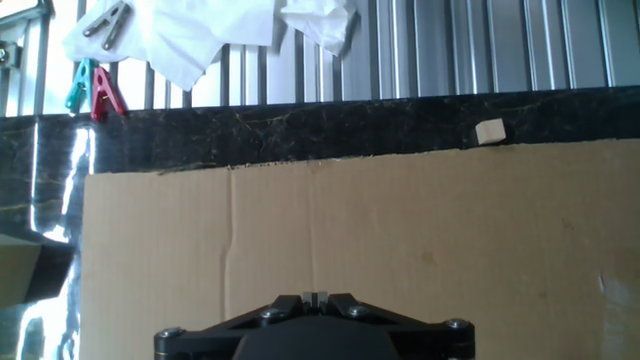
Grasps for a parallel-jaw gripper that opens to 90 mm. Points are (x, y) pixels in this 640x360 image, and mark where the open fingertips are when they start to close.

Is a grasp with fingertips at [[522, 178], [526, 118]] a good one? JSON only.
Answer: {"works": false, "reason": "misses"}

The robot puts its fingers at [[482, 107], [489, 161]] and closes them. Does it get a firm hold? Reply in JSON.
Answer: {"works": true}

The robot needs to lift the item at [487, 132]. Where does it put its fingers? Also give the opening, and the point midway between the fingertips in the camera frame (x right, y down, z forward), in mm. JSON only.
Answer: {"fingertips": [[467, 135], [510, 132]], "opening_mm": 43, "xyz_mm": [167, -42, 455]}

